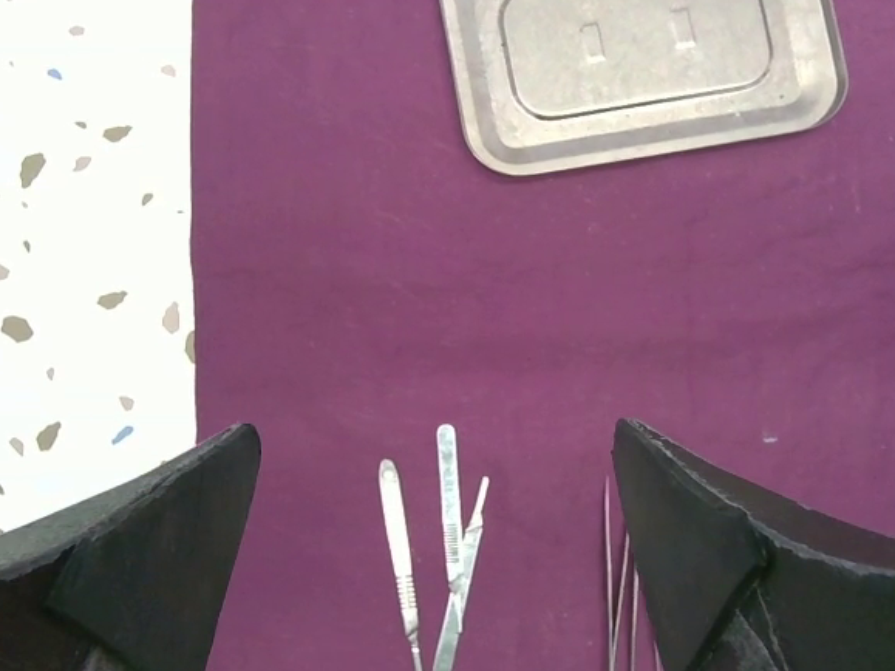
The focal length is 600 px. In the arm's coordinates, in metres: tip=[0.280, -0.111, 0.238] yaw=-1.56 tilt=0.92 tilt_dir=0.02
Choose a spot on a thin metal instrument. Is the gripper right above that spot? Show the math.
Thin metal instrument: pixel (390, 487)
Spot straight below the gripper: (456, 398)
Gap right in the image ≈ -0.041 m
Gap up in the image ≈ -0.056 m
Image right, in the arm's axes = (cos(yaw), sin(yaw)) = (cos(-1.56), sin(-1.56)) = (0.011, -1.000)
Image up, in the arm's axes = (-sin(yaw), cos(yaw)) = (1.000, 0.011)
Move = gap right · image right + gap up · image up = -0.041 · (0.011, -1.000) + (-0.056) · (1.000, 0.011) = (-0.056, 0.040) m
New position = tip + move = (0.280, -0.111) + (-0.056, 0.040) = (0.224, -0.071) m
Distance to move = √((-0.056)² + 0.040²) = 0.069 m
Lined up (within 0.02 m)? 0.069 ≥ 0.02, so no
